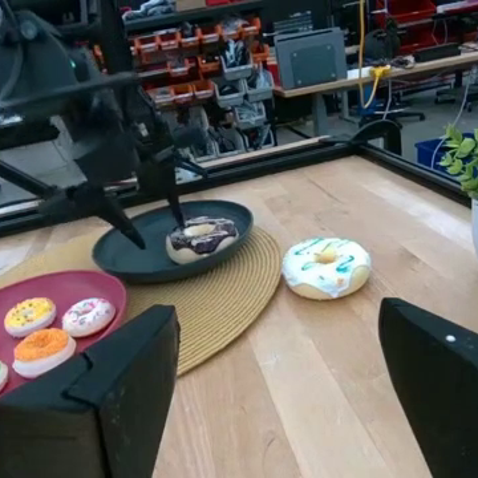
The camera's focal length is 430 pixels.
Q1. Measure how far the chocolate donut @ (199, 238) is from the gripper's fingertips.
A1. About 35.5 cm

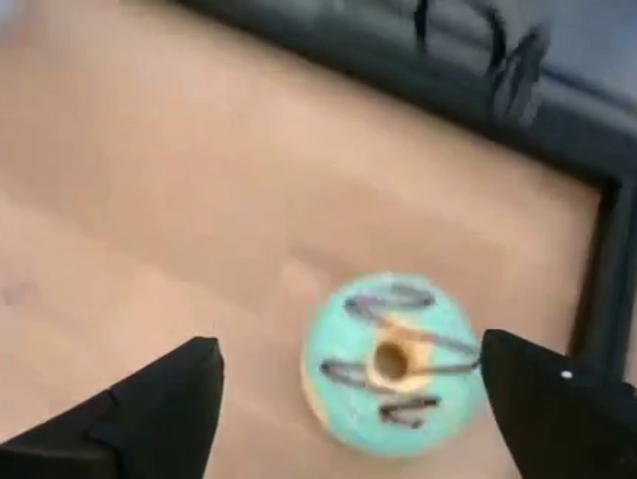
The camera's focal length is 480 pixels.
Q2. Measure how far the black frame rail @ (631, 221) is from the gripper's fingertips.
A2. About 23.1 cm

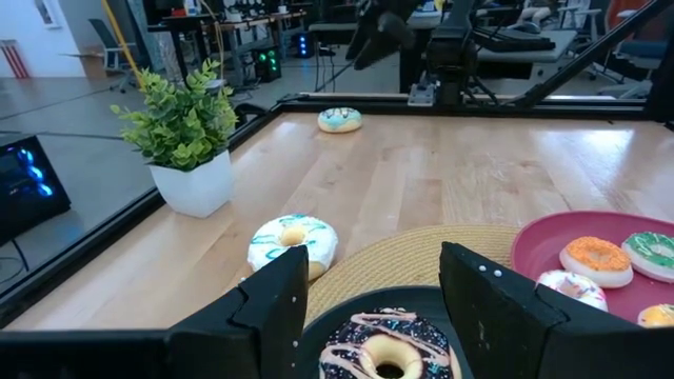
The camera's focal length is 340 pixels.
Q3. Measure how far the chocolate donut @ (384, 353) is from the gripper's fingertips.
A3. About 13.4 cm

